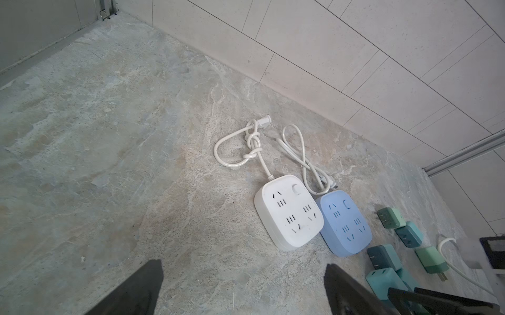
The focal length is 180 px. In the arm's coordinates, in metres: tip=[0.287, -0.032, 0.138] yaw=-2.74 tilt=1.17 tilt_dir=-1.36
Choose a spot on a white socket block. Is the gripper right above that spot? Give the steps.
White socket block: at (289, 213)
Going straight down, the gripper lands at: (191, 293)
Gap right in the picture ≈ 0.122 m
Gap up in the picture ≈ 0.093 m
Picture right, in the arm's axes = (cos(yaw), sin(yaw)) = (cos(-2.74), sin(-2.74)) = (-0.920, -0.391)
Picture up, in the arm's axes = (-sin(yaw), cos(yaw)) = (0.391, -0.920)
Move = gap right * picture right + gap up * picture up = 0.122 * (-0.920, -0.391) + 0.093 * (0.391, -0.920) = (-0.076, -0.133) m
New position = tip + move = (0.287, -0.032) + (-0.076, -0.133) = (0.211, -0.165) m
Distance to move = sqrt((-0.076)^2 + (-0.133)^2) = 0.153 m
Lined up (within 0.02 m)? 0.153 >= 0.02, so no
